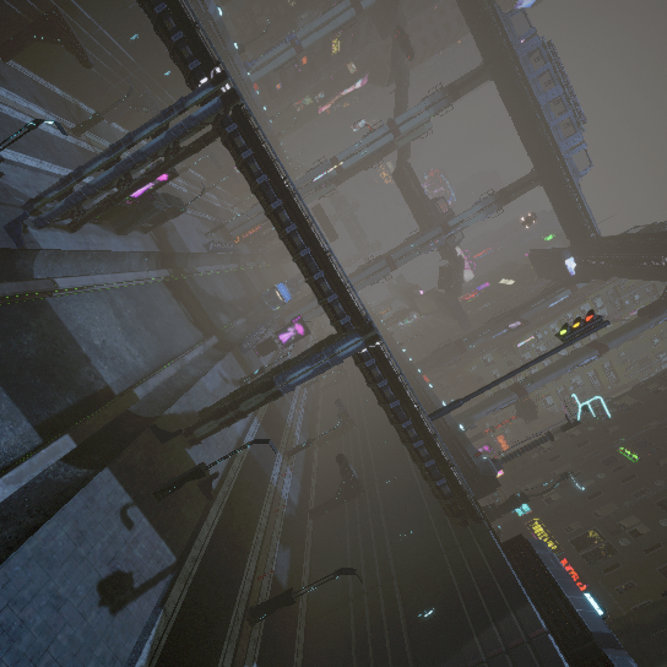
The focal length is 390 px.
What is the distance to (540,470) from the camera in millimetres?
38580

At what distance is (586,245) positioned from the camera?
51.1 meters

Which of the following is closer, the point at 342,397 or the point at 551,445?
the point at 551,445

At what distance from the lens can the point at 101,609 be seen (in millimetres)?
12611

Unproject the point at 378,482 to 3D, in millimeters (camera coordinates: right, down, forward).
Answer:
(3636, 12167, 32183)

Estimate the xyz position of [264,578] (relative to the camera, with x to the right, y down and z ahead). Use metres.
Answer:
(-3.81, 13.39, 21.61)

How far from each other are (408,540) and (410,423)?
858 cm

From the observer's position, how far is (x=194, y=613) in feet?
52.3

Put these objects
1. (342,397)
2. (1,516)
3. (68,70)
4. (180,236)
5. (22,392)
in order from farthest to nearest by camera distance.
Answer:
(342,397) → (180,236) → (68,70) → (22,392) → (1,516)

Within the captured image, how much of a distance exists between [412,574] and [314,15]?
244 feet

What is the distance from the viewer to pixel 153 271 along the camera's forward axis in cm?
2995

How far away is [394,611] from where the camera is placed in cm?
2039

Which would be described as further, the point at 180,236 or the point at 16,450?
the point at 180,236

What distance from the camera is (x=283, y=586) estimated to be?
22874 millimetres

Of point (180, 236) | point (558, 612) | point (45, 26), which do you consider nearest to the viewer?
point (558, 612)

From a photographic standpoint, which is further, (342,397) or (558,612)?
(342,397)

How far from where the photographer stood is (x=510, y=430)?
74.8 meters

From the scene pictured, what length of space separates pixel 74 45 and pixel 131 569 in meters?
30.2

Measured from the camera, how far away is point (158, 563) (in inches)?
615

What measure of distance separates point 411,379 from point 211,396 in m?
28.1

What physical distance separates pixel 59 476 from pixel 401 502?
21.3 metres

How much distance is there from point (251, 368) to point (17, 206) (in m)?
22.1

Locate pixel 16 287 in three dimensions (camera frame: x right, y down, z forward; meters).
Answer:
(-13.63, -1.98, 16.83)
